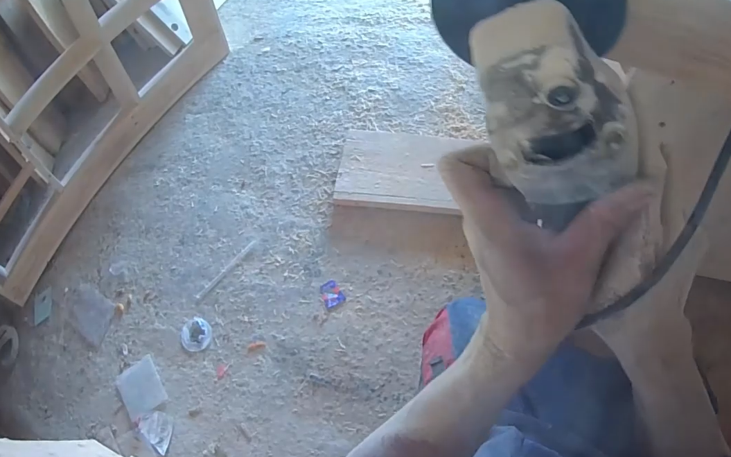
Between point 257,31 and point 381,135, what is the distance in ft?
2.468

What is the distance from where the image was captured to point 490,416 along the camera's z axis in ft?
0.920

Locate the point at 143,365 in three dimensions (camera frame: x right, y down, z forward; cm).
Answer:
(-58.0, 31.6, 93.3)

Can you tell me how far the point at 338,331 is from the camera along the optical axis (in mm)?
933

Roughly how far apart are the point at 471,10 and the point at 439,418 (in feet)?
0.904

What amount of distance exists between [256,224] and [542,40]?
3.227 ft

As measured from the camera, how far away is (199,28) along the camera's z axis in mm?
1294

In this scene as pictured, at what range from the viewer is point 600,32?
204 mm

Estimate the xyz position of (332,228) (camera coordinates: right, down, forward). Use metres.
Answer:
(-0.081, -0.001, 1.057)

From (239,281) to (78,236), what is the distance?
0.607 m

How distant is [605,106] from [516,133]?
0.045 metres

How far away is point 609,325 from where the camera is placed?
0.765ft

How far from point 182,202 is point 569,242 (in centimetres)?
112.6

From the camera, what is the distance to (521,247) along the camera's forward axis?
21.9 centimetres

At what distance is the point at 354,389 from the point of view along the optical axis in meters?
0.882

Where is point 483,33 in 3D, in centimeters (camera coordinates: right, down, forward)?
(5.1, -9.4, 18.1)

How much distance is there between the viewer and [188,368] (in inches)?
36.21

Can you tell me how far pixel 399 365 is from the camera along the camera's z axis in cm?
89.4
